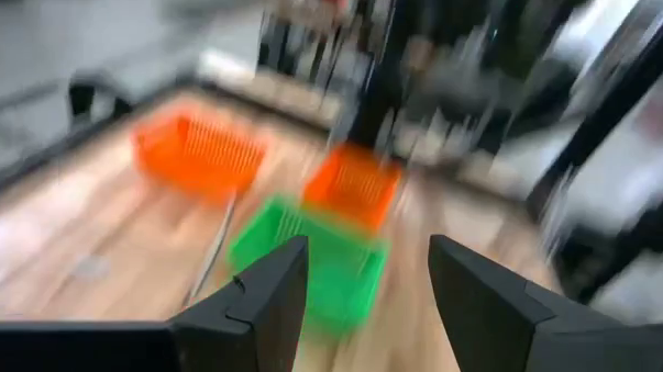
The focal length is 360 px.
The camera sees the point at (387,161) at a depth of 69.4 cm.
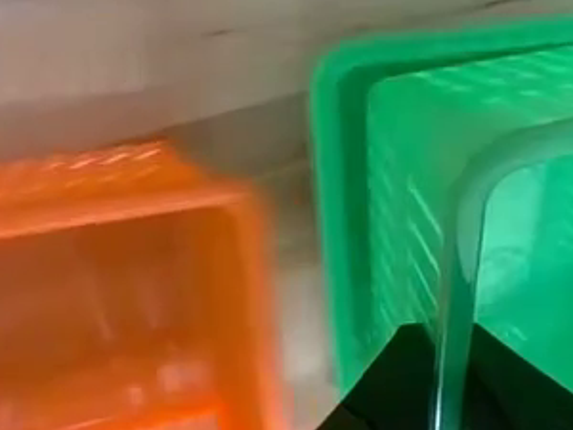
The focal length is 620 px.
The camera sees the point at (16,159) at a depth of 16.3 cm.
